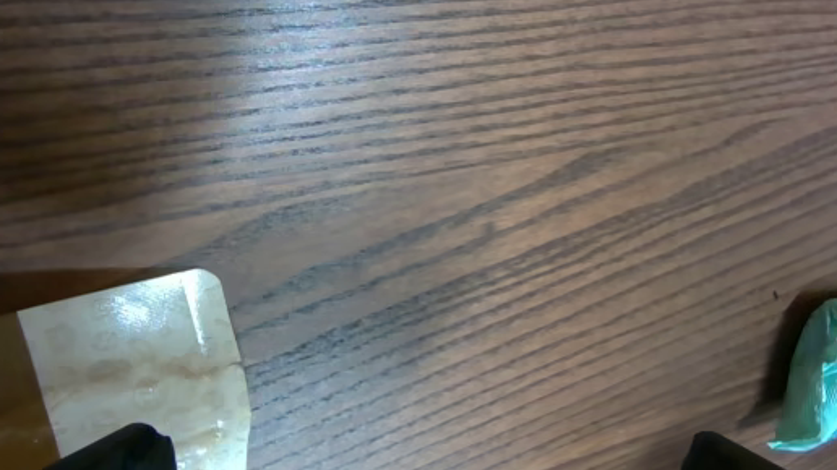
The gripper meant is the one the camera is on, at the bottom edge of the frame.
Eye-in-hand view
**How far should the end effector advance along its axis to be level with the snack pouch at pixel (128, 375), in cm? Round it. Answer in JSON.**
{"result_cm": 3}

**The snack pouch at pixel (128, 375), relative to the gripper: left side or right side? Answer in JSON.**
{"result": "left"}

